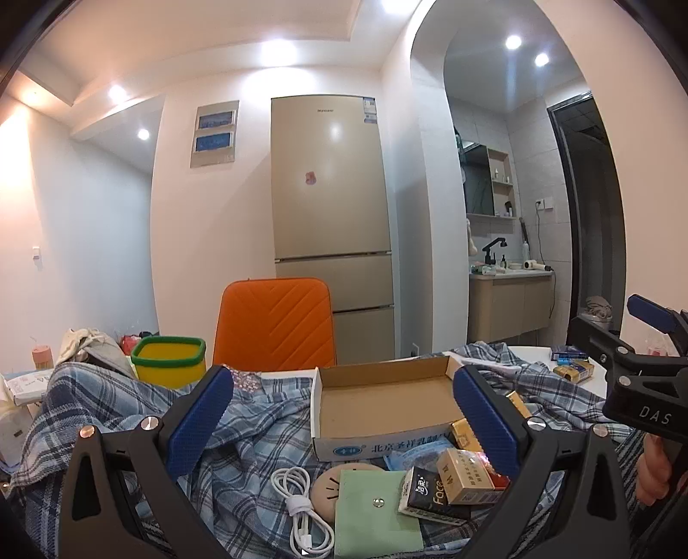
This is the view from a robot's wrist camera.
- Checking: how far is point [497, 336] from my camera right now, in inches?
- The camera is separated from point [497, 336] by 57.2in.
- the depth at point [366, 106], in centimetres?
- The depth of point [366, 106] is 109.3cm.
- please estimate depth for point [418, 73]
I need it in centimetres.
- From the viewpoint of this photo, point [418, 73] is 117.1cm away.
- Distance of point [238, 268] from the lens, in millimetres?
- The camera is separated from point [238, 268] by 1575mm.
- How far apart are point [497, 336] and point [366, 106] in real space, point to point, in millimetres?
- Measured point to point, point [497, 336] and point [366, 106] are 1531mm apart.
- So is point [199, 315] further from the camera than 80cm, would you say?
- Yes
